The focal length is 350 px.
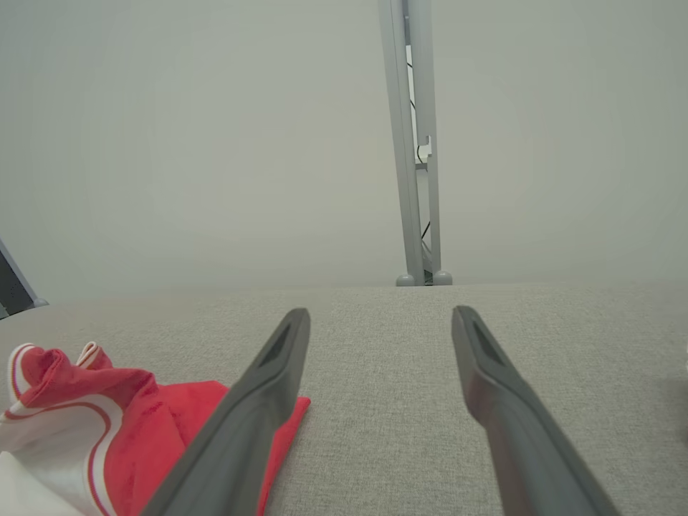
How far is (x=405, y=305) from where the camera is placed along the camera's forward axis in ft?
1.279

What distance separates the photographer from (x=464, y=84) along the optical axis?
57.1 cm

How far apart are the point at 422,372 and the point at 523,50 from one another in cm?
52.0

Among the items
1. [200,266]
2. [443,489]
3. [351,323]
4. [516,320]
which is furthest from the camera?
[200,266]

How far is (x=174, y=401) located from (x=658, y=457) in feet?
1.022

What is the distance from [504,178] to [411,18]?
11.47 inches

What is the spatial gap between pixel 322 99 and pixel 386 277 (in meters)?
0.352

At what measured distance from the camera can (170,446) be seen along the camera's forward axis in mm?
211

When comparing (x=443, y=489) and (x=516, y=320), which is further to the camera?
(x=516, y=320)

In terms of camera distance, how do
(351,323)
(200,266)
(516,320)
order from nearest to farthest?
1. (516,320)
2. (351,323)
3. (200,266)

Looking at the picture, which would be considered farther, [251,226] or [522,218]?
[251,226]

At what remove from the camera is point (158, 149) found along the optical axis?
738mm

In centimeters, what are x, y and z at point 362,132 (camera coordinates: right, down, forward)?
(3.2, -21.7, 63.6)

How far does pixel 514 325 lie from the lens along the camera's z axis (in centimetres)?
31.7

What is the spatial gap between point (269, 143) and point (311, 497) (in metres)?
0.608

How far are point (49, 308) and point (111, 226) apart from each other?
0.293 metres

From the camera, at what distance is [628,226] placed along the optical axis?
0.580 metres

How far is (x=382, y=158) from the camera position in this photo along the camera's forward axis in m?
0.646

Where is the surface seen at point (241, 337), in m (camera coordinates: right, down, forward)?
(-0.107, 0.084, 0.372)

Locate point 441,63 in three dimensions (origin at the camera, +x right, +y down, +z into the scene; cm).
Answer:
(15.3, -30.6, 56.9)

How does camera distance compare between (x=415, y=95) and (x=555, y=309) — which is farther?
(x=415, y=95)

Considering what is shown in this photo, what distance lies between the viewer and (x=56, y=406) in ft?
0.616

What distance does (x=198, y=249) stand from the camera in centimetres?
81.6
